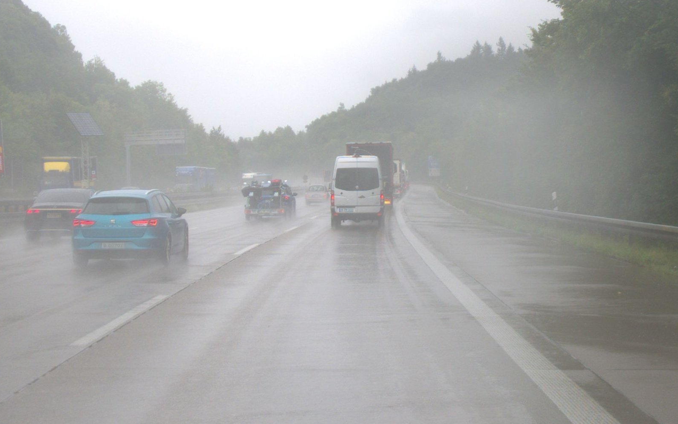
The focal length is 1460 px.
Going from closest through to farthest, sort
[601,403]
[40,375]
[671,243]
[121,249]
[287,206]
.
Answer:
[601,403]
[40,375]
[671,243]
[121,249]
[287,206]

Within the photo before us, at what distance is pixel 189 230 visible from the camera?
24.9 meters

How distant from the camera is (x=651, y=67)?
23.0 m

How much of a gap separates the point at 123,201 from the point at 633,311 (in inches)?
341

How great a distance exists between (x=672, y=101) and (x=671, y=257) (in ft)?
8.08

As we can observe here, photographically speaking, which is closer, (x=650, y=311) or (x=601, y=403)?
(x=601, y=403)

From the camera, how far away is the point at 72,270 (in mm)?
24273

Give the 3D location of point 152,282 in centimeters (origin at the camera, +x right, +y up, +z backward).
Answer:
(-317, -120, -2481)

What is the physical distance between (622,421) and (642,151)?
14191 mm

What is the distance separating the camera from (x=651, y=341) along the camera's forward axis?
23.1 meters

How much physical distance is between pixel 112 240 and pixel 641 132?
29.3ft

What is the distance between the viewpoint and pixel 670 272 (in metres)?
23.1

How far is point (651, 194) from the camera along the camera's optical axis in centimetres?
2319

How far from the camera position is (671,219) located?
23.1 m

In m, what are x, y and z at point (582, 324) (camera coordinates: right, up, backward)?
(3.90, -1.79, -23.34)

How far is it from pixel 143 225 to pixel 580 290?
7.41 meters

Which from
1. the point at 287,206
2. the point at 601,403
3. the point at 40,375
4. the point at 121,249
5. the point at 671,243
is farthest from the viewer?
the point at 287,206

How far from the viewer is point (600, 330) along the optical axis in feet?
76.3

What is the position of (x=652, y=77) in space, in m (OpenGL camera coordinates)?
(4.95, 2.11, -23.03)

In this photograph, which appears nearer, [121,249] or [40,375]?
[40,375]

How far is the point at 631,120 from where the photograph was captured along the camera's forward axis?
23.2 metres

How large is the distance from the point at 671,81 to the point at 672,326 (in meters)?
3.85
